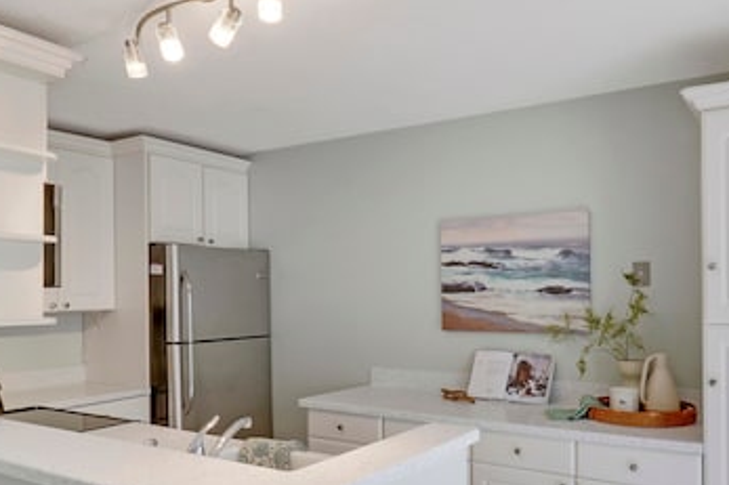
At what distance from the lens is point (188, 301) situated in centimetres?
354

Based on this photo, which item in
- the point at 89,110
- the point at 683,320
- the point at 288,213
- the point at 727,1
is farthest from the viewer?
the point at 288,213

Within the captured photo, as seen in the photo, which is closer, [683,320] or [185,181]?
[683,320]

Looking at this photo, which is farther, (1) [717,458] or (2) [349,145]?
(2) [349,145]

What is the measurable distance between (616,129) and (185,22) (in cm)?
187

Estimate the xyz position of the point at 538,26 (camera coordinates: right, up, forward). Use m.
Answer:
(0.60, 0.73, 2.27)

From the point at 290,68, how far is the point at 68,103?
1.20 meters

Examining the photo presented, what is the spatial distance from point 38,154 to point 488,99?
74.6 inches

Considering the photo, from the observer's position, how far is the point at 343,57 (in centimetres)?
259

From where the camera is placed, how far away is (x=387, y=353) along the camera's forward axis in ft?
11.9

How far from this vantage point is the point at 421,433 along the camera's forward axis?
172 centimetres

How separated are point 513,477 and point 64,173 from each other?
2718 mm

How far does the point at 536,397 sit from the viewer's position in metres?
2.97

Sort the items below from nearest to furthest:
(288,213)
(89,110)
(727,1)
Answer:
(727,1) < (89,110) < (288,213)

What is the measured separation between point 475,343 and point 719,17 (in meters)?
1.80

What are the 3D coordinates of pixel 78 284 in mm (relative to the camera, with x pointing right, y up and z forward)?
(-1500, -234, 3549)

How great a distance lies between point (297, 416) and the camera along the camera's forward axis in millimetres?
3942

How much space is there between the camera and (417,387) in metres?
3.47

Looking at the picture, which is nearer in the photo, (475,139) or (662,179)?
(662,179)

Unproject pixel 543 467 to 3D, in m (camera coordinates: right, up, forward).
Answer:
(0.71, -0.89, 2.46)

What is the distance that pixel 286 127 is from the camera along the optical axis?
3.62 metres

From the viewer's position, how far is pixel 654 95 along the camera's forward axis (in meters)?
2.86

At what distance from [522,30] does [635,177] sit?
990 mm
